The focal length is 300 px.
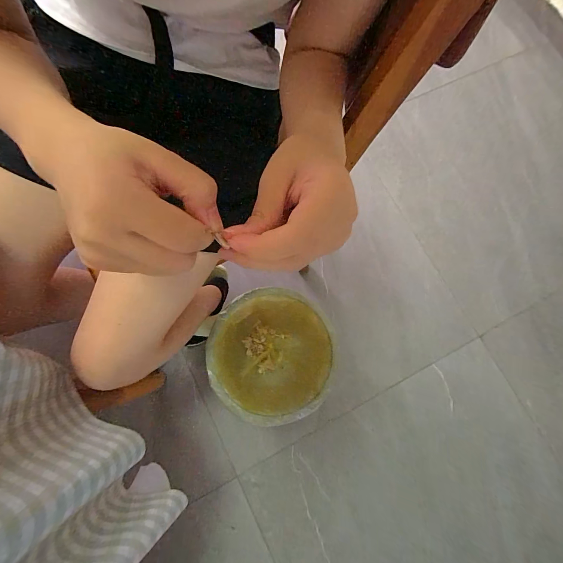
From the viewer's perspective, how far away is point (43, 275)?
0.429 m

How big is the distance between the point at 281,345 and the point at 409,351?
16.67 inches

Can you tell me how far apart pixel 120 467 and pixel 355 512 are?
0.708 m

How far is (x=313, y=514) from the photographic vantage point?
0.793 m

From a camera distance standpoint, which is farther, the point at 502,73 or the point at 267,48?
the point at 502,73

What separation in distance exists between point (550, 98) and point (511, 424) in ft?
4.115

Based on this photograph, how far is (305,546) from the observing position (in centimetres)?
77.9

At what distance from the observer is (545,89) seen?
1.183 metres

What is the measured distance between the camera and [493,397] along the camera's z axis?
0.924 meters

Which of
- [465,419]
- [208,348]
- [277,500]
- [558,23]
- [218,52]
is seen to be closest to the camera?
[218,52]

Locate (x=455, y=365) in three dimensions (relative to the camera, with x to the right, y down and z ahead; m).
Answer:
(0.558, 0.269, 0.960)

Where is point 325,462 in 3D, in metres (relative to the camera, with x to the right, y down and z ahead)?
(0.120, 0.500, 0.822)

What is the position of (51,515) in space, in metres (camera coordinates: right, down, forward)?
(-0.199, 0.203, 0.255)

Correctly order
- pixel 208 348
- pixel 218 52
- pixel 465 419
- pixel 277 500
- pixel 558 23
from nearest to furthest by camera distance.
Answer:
pixel 218 52 < pixel 208 348 < pixel 277 500 < pixel 465 419 < pixel 558 23

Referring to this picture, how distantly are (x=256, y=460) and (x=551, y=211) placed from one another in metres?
1.388

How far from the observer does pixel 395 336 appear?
0.970 meters

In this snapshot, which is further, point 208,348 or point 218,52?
point 208,348

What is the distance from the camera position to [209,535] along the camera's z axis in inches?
30.12

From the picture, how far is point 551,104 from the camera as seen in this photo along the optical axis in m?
1.190

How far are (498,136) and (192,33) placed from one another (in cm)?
131.8

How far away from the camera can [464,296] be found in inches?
40.39

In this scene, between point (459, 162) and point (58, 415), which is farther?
point (459, 162)

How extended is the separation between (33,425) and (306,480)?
716 millimetres
